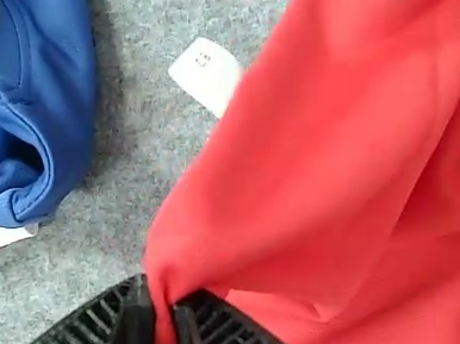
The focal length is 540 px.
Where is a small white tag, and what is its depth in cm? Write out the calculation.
Pixel: (209, 69)
Edge pixels: (192, 95), (228, 51)
Span in pixels = sqrt((228 - 192)**2 + (95 - 51)**2) = 57 px
Real span ~ 2.2 cm
Distance from the camera = focal length * real span / span in pixels = 540 * 2.2 / 57 = 20.8 cm
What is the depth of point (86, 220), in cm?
22.2
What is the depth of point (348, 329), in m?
0.176
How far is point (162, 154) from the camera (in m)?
0.216
